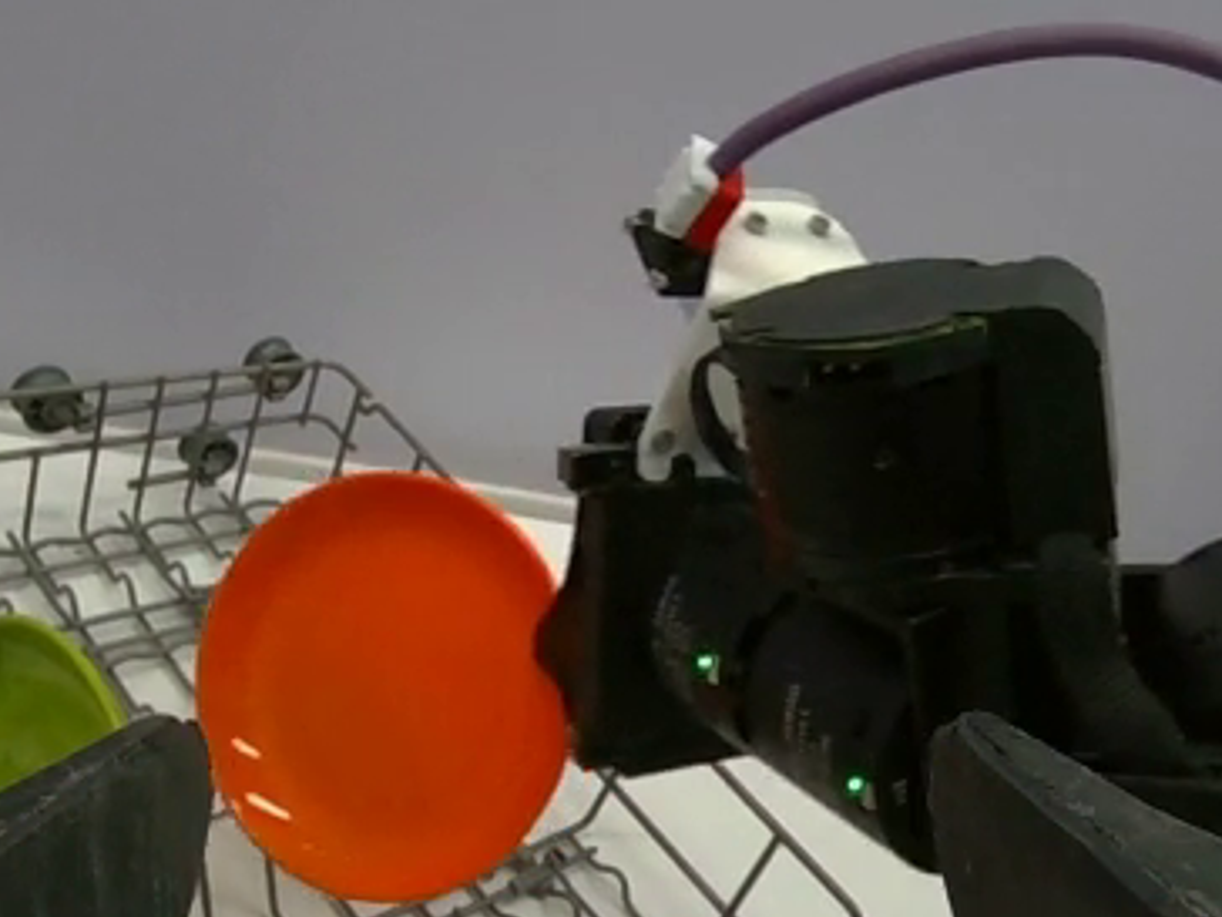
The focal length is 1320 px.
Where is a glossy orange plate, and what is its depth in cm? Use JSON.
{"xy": [384, 720], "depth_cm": 46.8}
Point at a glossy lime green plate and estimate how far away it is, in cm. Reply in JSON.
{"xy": [18, 696], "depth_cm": 44.5}
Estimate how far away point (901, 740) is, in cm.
26.1
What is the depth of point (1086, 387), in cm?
23.3
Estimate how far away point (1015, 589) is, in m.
0.24
